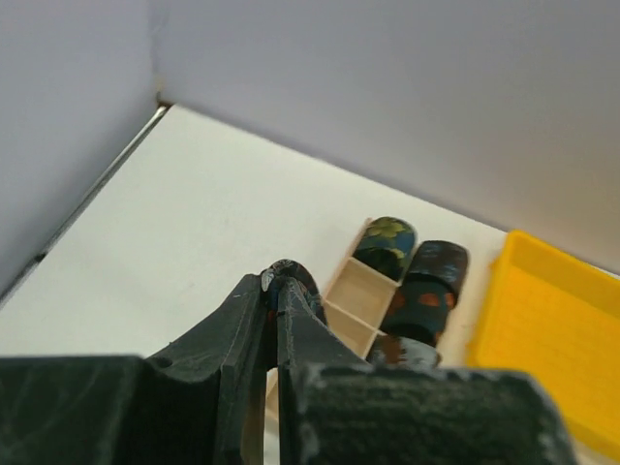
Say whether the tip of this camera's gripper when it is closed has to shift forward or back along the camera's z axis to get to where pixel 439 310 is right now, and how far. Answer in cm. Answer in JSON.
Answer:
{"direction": "forward", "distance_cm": 35.5}

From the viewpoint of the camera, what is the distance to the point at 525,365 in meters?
0.591

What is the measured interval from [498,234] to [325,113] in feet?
1.157

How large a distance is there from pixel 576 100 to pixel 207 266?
514 mm

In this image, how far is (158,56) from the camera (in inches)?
26.73

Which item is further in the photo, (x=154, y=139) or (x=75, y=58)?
(x=154, y=139)

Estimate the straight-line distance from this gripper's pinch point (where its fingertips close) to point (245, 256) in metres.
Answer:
0.460

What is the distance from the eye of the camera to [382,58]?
564mm

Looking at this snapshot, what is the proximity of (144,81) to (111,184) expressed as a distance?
0.187 m

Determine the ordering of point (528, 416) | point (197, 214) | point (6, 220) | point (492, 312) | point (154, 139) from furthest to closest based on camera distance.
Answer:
point (154, 139) > point (197, 214) > point (492, 312) > point (6, 220) > point (528, 416)

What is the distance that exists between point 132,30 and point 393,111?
398 mm

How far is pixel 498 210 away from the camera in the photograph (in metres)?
0.695

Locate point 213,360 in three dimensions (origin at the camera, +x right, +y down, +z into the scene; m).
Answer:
(-0.018, 0.023, 0.075)

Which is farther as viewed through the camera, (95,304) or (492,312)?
(492,312)

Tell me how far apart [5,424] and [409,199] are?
72.8 cm

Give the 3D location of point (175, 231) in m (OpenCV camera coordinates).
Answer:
(-0.196, -0.002, 0.602)

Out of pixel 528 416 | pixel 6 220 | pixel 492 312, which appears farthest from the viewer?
pixel 492 312

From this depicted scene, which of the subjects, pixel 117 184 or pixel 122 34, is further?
pixel 117 184

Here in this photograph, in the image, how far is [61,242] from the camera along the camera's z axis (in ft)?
1.816

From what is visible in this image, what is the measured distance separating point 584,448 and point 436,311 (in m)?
0.272

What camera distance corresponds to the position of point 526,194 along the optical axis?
653 mm

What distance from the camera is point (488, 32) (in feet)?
1.631

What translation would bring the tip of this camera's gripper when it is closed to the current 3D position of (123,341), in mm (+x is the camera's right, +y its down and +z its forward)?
(-216, 115, 350)

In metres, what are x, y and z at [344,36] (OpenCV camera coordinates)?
(0.044, -0.258, 0.557)

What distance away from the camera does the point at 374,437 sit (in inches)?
1.20

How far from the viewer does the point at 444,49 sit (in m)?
0.530

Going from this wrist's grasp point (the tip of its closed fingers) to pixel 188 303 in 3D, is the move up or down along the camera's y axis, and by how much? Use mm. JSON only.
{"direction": "down", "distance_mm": 75}
